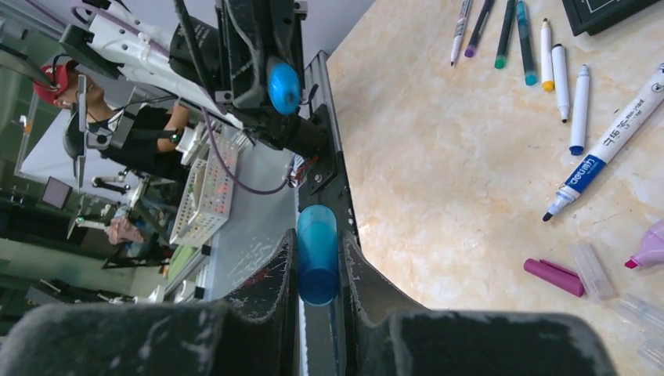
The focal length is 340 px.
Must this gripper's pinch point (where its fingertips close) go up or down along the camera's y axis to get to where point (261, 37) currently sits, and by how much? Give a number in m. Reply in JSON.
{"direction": "up", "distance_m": 0.135}

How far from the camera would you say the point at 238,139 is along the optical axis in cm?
104.3

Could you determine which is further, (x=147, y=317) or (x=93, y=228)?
(x=93, y=228)

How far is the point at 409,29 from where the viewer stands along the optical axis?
0.537 meters

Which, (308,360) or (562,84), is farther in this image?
(562,84)

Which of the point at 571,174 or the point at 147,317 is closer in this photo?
the point at 147,317

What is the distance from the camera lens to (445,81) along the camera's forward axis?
42.9 cm

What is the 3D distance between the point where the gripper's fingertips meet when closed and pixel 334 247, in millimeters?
28

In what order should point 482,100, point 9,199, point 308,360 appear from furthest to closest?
point 9,199
point 482,100
point 308,360

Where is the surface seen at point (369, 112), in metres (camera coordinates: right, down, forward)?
(0.059, -0.126, 0.546)

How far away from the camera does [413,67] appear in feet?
1.617

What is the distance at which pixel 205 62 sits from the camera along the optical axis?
351 millimetres

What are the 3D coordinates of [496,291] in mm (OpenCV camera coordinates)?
(139, 85, 284)

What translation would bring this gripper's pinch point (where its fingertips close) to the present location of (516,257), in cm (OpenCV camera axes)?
(15.8, 3.6, 13.3)

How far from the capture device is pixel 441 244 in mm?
346

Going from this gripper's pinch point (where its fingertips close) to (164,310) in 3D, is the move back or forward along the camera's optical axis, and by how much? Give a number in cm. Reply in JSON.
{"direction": "back", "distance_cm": 11.5}

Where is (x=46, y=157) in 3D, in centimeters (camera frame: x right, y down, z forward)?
(-271.8, -31.7, 318.1)

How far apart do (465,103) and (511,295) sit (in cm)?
21.8

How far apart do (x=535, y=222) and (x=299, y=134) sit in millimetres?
391

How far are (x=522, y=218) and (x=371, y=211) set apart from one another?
7.76 inches

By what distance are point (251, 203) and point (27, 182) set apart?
3.930m

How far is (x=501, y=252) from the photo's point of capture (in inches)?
11.55

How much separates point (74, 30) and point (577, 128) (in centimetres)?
54.8

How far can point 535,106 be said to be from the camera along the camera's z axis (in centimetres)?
31.8

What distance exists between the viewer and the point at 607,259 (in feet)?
0.762

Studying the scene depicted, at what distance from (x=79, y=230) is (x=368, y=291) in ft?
15.462

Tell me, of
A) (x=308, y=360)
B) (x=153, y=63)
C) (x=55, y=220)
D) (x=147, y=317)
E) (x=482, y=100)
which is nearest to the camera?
(x=147, y=317)
